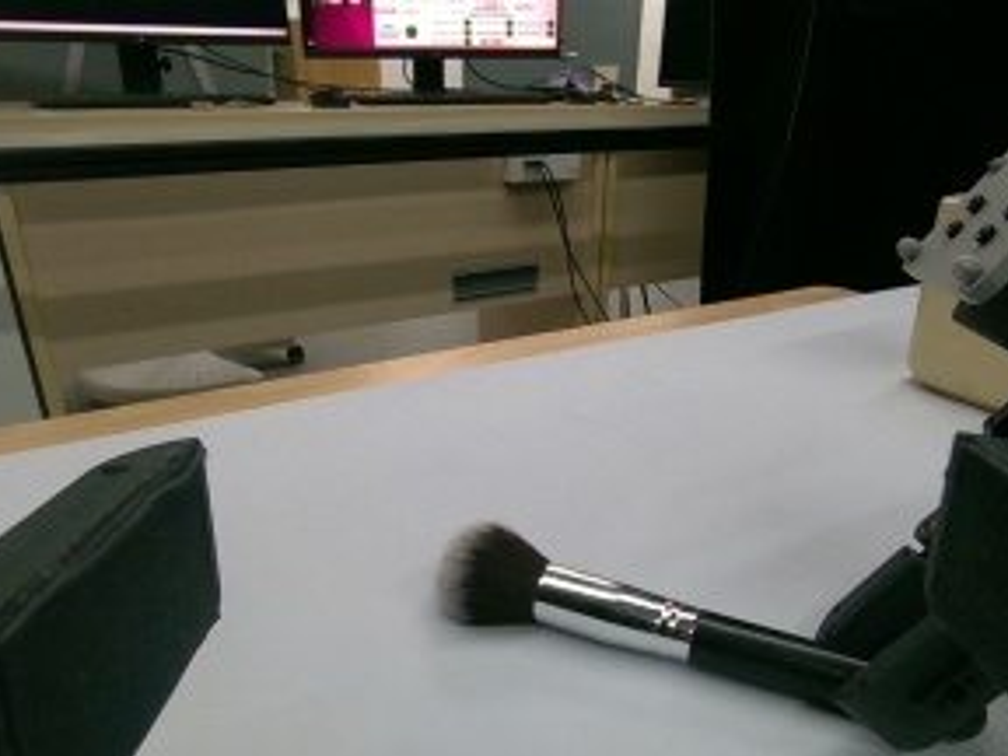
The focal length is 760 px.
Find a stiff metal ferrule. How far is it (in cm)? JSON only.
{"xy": [596, 607], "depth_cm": 24.4}
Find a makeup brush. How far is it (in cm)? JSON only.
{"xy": [502, 586], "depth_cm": 25.1}
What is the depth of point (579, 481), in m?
0.348
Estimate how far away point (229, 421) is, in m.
0.407
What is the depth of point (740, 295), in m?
1.509
